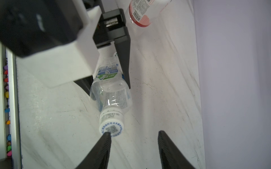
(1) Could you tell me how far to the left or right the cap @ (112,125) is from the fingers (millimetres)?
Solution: left 26 millimetres
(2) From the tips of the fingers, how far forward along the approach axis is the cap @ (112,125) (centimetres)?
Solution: around 1.5 centimetres
